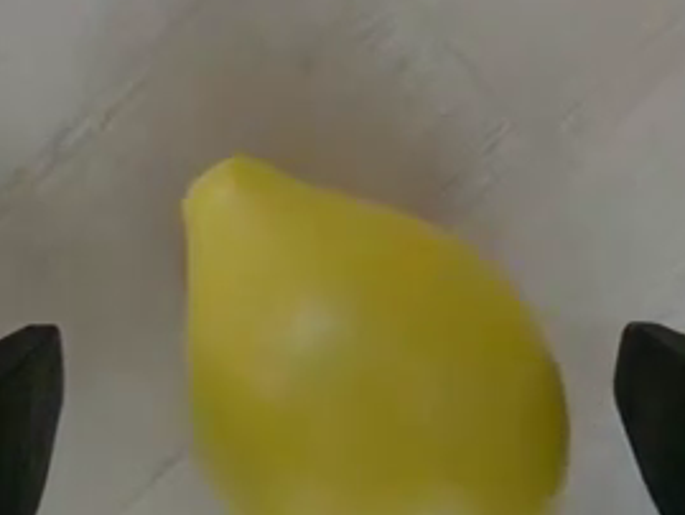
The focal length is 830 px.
If I'm looking through this camera, how far away is the spot at [411, 401]?
Around 8.5 centimetres
Is it the case that the spot at [500, 325] is closer to the camera than the spot at [617, 82]?
Yep
From where this photo was taken, how far away is the spot at [250, 164]?
Around 9.6 centimetres
The spot at [551, 49] — depth?
Around 11.5 centimetres
How far away from the viewer does the spot at [54, 233] sit?
Around 10.7 centimetres
What's the depth of the spot at [19, 294] in this frame?
Around 10.8 centimetres
The spot at [551, 49] from the spot at [54, 233], distance?
Around 7.2 centimetres
